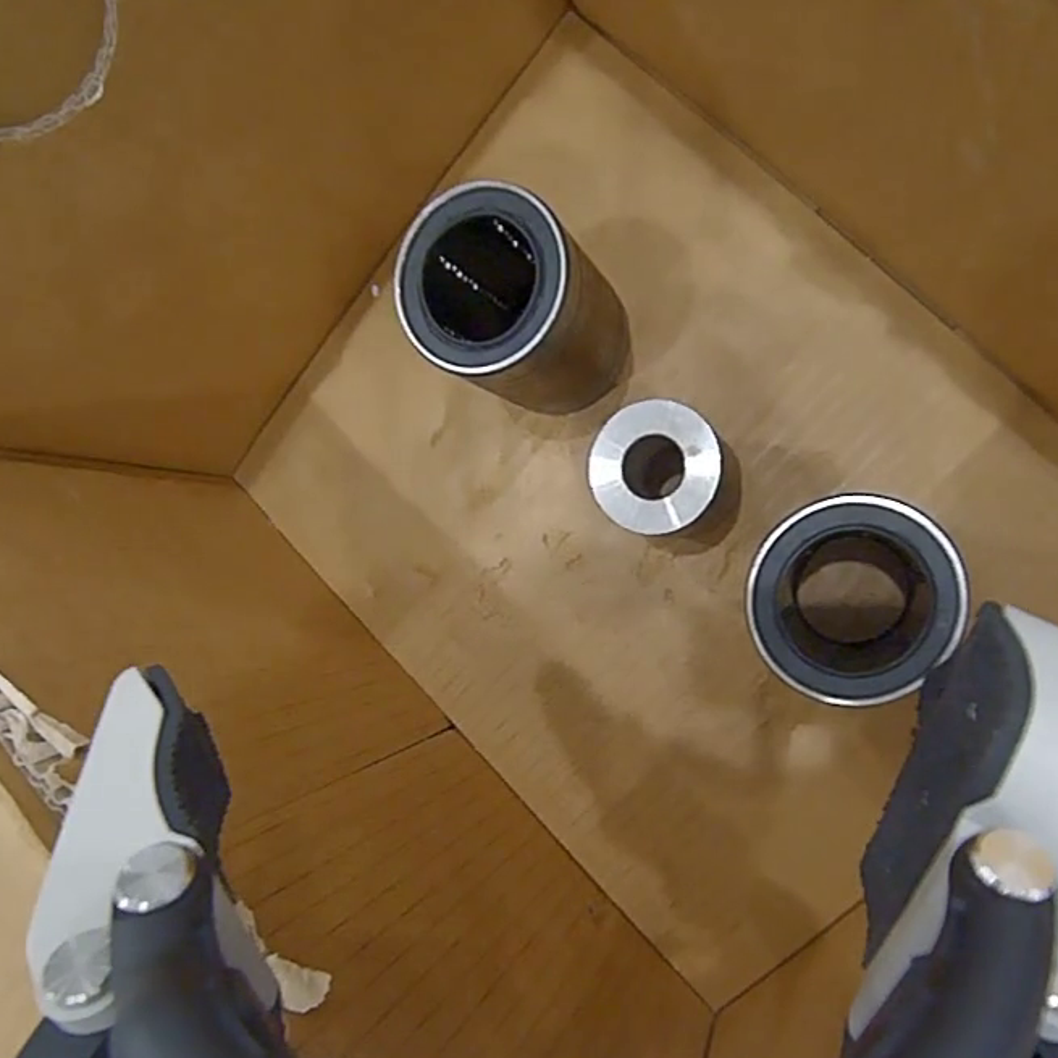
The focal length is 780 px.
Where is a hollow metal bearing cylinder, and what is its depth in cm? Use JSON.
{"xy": [495, 291], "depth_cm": 23.1}
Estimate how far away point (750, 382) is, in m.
0.252
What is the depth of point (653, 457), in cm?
22.3
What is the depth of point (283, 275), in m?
0.260
